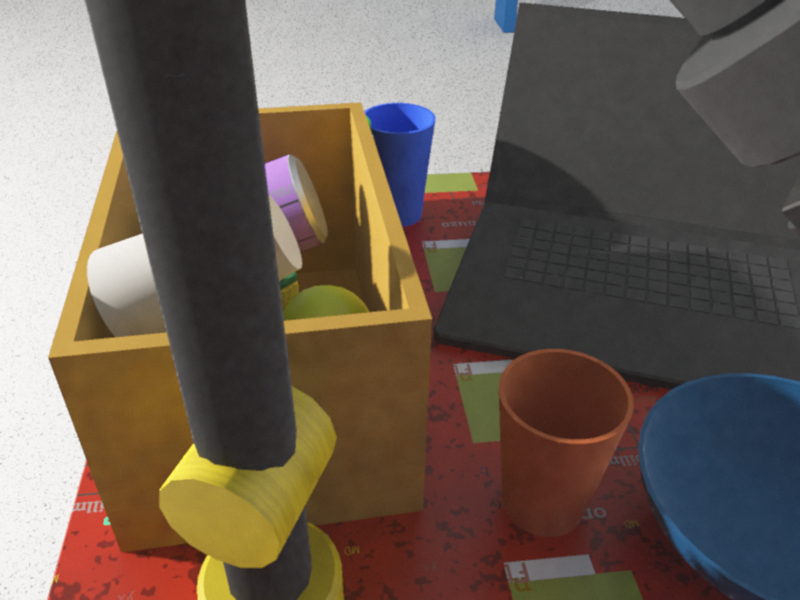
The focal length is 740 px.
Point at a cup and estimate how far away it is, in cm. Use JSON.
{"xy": [564, 409], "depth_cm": 50.3}
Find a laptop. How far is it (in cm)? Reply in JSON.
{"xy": [624, 215], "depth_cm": 78.6}
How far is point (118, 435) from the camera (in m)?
0.42
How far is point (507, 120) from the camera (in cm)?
80.9
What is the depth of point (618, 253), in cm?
74.1
